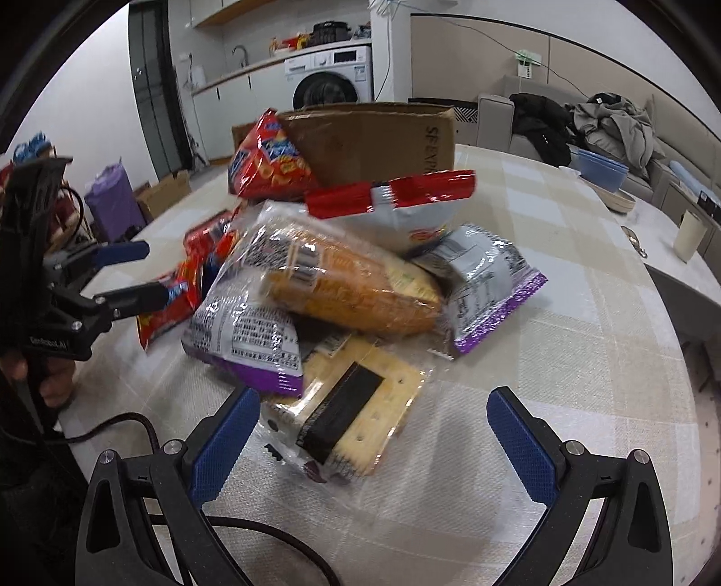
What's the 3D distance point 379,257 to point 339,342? Approximately 5.0 cm.
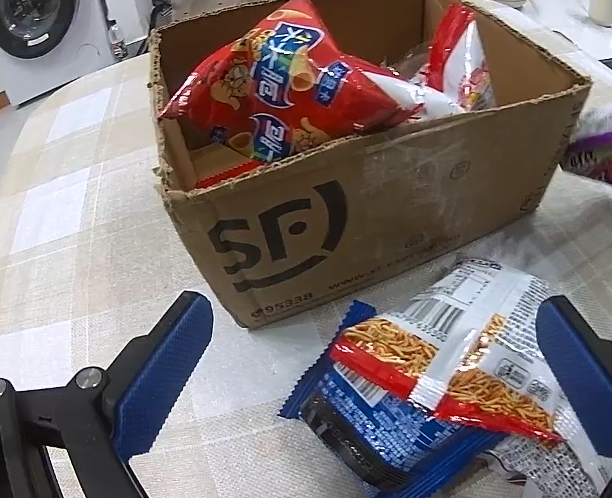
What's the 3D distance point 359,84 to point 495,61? Approximately 17.9 cm.
